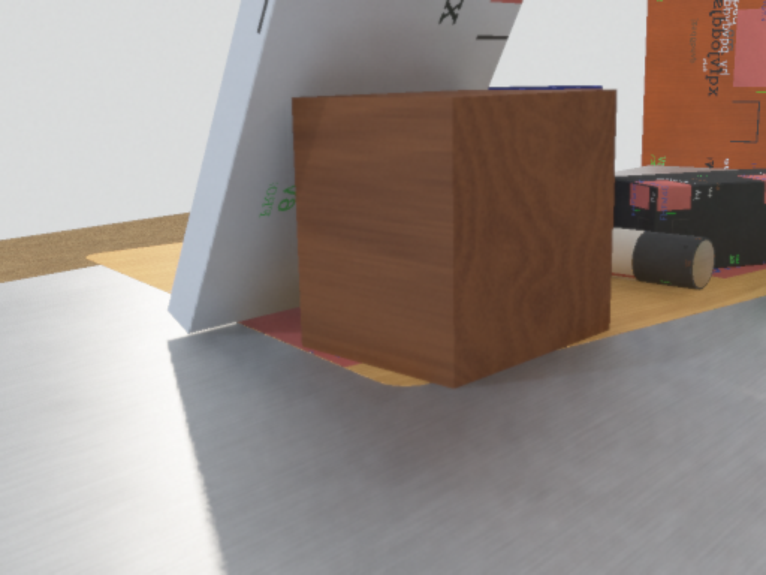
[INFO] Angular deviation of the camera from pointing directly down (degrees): 77
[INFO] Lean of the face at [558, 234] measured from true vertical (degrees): 0
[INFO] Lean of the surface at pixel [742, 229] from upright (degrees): 0
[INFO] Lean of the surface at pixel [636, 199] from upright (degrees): 0
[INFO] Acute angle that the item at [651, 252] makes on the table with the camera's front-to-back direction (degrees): 47
